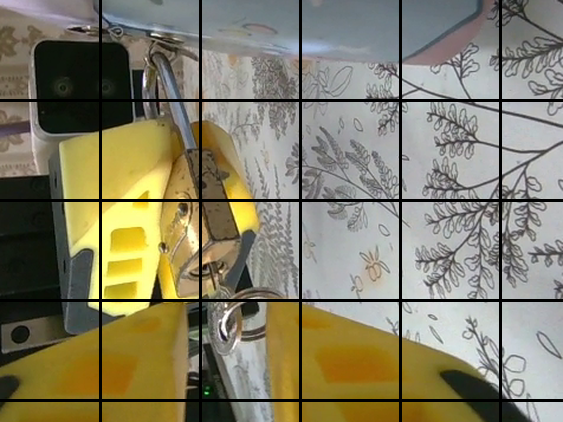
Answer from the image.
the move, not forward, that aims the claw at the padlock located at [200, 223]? left 0.6 cm / up 1.2 cm
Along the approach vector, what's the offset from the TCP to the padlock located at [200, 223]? 1.8 cm
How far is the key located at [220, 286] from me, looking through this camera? 12.0 cm
